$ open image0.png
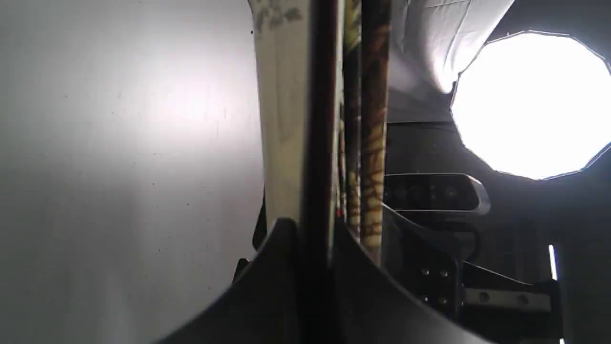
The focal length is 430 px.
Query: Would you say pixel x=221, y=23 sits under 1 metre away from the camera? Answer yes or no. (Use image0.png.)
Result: Yes
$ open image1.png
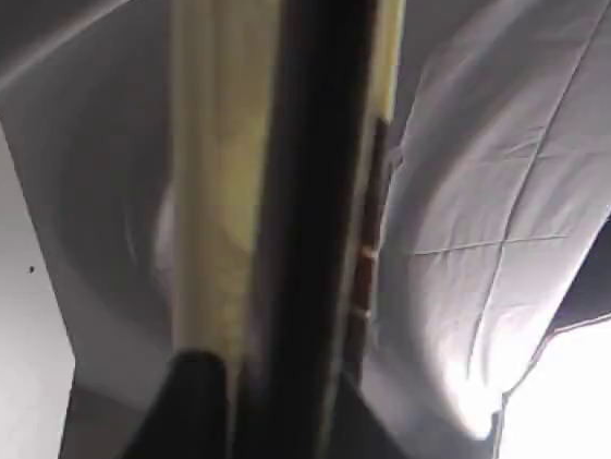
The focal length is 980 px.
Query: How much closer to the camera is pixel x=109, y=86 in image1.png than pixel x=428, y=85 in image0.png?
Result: 1.282 metres
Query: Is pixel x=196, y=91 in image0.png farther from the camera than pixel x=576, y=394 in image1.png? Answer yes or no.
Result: No
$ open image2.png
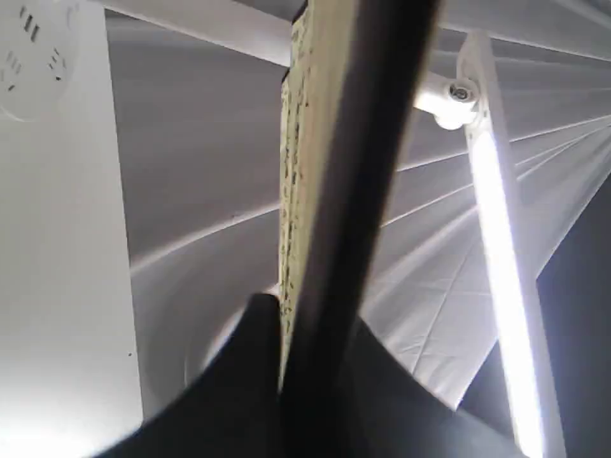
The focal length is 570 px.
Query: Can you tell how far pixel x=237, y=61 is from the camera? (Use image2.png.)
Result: 1.341 metres
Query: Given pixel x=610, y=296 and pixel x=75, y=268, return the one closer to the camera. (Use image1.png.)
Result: Pixel x=75, y=268
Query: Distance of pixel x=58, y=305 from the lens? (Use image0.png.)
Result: 0.207 metres
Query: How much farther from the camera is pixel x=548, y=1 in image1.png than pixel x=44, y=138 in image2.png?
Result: 1.137 metres
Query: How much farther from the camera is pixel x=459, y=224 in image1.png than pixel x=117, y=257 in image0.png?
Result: 1.952 metres
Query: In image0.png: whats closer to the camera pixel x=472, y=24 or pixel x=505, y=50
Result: Pixel x=472, y=24
